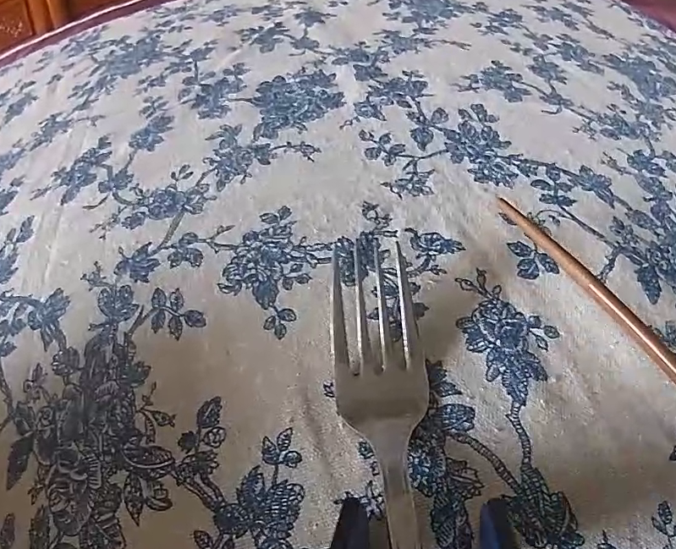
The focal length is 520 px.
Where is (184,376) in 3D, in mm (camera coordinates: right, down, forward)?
(-49, 30, 156)

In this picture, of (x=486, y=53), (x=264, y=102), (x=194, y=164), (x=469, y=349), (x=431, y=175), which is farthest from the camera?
(x=486, y=53)

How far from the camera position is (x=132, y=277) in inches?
7.32

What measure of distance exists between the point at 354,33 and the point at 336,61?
50 millimetres

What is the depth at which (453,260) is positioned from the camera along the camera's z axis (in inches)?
7.03

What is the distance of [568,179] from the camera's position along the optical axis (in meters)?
0.210

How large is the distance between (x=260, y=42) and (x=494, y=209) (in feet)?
0.737

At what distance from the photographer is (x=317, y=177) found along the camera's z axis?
21.7 cm

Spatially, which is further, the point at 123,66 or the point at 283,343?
the point at 123,66

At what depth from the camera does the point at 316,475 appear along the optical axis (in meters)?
0.130

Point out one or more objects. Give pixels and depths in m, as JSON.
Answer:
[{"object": "steel fork", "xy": [379, 367], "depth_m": 0.150}, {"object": "blue-flowered tablecloth", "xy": [171, 166], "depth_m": 0.236}]

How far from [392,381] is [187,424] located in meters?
0.062

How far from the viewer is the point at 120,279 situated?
0.613 feet

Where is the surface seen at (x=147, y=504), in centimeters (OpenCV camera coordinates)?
(-5.5, 6.0, 12.8)

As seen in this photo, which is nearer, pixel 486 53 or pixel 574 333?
pixel 574 333

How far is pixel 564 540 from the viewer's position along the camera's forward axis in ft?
0.362

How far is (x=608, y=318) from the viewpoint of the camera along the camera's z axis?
0.157m

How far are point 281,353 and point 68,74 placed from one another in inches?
13.38
